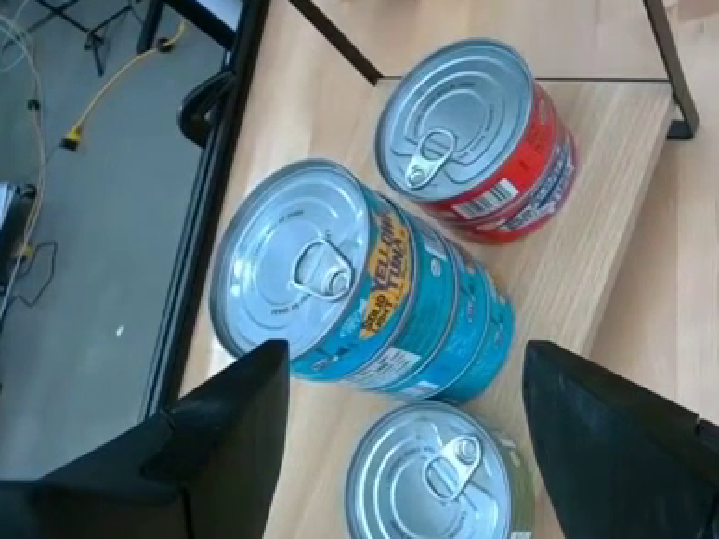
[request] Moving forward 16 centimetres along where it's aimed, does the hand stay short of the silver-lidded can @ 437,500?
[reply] no
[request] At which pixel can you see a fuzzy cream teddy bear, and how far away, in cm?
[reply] I don't see the fuzzy cream teddy bear anywhere in the frame.
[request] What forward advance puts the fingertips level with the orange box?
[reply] I don't see the orange box anywhere in the frame.
